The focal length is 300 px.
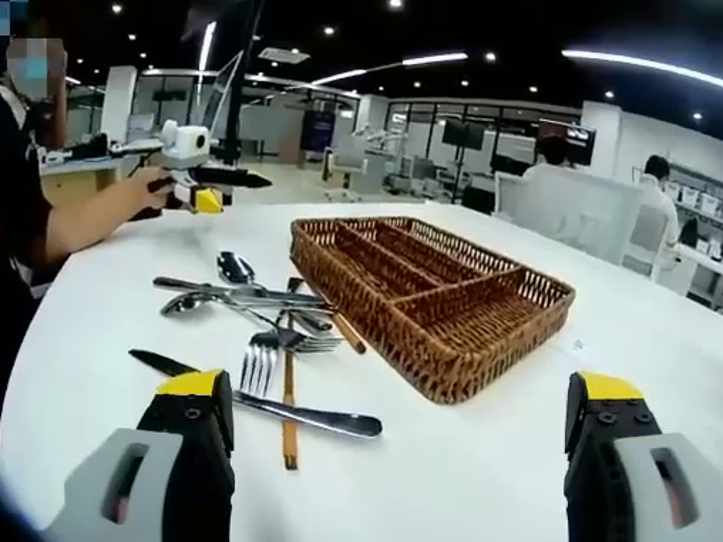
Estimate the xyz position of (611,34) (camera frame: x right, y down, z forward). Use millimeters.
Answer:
(2758, -2625, 1658)

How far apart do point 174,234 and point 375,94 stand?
232.04 inches

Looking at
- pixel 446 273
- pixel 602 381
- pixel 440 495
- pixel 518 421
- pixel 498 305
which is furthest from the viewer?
pixel 446 273

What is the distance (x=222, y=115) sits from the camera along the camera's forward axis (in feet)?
2.485

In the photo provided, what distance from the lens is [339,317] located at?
0.315 m

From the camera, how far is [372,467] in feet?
0.566

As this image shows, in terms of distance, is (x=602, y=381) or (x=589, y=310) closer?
(x=602, y=381)

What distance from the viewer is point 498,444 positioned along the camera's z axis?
0.187 meters

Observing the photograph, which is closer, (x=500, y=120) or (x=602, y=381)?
(x=602, y=381)

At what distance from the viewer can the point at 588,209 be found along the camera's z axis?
799 mm

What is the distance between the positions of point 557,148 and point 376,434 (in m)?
3.235

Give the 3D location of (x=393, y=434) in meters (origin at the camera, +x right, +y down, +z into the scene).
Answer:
(0.020, 0.122, 0.199)

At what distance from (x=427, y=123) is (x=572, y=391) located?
6.005 m

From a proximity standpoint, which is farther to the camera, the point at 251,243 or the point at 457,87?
the point at 457,87

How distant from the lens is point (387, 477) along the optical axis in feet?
0.544

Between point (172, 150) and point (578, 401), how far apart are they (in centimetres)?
53.2

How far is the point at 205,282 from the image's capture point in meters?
0.351

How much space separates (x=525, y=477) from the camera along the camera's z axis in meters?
0.156

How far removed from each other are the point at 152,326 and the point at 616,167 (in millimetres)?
5128

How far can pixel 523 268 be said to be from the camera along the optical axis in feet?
1.276

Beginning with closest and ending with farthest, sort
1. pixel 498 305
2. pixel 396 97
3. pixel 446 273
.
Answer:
pixel 498 305
pixel 446 273
pixel 396 97

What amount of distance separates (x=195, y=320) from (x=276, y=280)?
0.429 ft

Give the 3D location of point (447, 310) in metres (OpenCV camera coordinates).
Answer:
(0.095, 0.045, 0.324)
